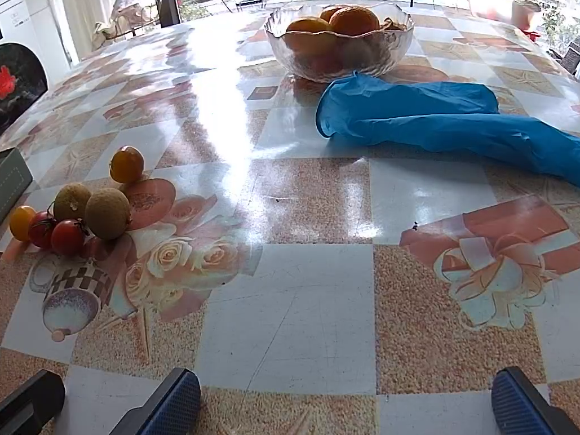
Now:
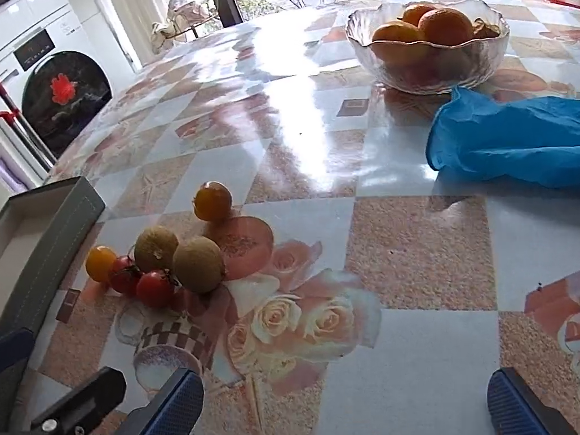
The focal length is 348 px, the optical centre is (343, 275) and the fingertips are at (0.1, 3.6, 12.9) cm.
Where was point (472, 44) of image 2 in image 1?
[373, 35]
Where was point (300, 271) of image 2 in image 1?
[195, 219]
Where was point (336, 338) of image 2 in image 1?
[220, 269]
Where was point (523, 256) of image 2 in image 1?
[402, 202]
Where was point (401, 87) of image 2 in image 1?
[308, 75]
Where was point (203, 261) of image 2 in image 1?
[112, 207]
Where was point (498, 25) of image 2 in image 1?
[406, 24]
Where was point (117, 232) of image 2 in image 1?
[40, 197]
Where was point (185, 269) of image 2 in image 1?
[95, 215]
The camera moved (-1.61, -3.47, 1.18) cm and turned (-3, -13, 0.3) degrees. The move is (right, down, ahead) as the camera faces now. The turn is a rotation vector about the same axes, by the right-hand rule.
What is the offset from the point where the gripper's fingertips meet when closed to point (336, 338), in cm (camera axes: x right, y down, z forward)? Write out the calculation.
Match in image 1: (220, 269)
Lens distortion: small
With the camera's turn undone = (220, 269) rotated by (3, 13, -0.3) degrees = (303, 252)
Disparity in y = 252 − 338 = -86 px
Pixels from centre = 252 − 275 = -23 px
Depth = (focal length × move down − pixels from centre × move ahead) ÷ disparity = (348 × (-3.47) − (-23) × 1.18) ÷ (-86) = (-1207.56 − (-27.14)) ÷ (-86) = -1180.42 ÷ (-86) = 13.7 cm
Right of the camera = (x − centre x) × depth ÷ focal length = (336 − 343) × 13.7 ÷ 348 = -0.3 cm
Down from the camera = (y − centre y) × depth ÷ focal length = (338 − 275) × 13.7 ÷ 348 = 2.5 cm
From the fingertips = (right, down, depth) − fingertips = (-0.3, 2.5, 13.7) − (0.1, 3.6, 12.9) = (-0.4, -1.1, 0.8) cm
If I closed now, would that point be between the fingertips? maybe
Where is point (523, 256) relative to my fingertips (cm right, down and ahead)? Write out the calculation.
Match in image 1: (402, 202)
Lens distortion: large, but it mostly cancels out here
With the camera's turn undone = (402, 202) rotated by (3, 13, -0.3) degrees = (489, 176)
Disparity in y = 176 − 256 = -80 px
Pixels from centre = 176 − 275 = -99 px
Depth = (focal length × move down − pixels from centre × move ahead) ÷ disparity = (348 × (-3.47) − (-99) × 1.18) ÷ (-80) = (-1207.56 − (-116.82)) ÷ (-80) = -1090.74 ÷ (-80) = 13.6 cm
Right of the camera ≈ 7.8 cm
Down from the camera ≈ -0.8 cm
From the fingertips = (right, down, depth) − fingertips = (7.8, -0.8, 13.6) − (0.1, 3.6, 12.9) = (7.7, -4.4, 0.7) cm
If I closed now, would that point be between the fingertips? no
